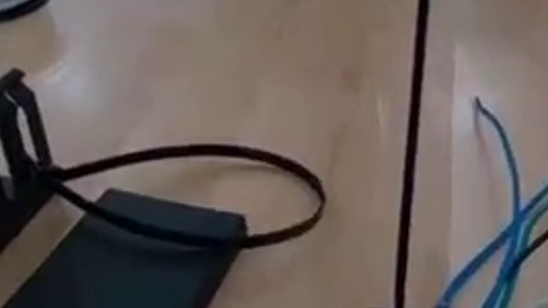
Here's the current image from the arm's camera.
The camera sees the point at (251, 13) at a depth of 37.8 cm.
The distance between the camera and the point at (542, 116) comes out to 28.5 cm.
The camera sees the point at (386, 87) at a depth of 30.8 cm.
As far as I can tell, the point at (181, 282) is 20.0 cm from the camera.
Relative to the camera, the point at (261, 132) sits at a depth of 27.8 cm.
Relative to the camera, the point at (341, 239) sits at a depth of 22.2 cm.
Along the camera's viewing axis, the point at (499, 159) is 25.9 cm out.
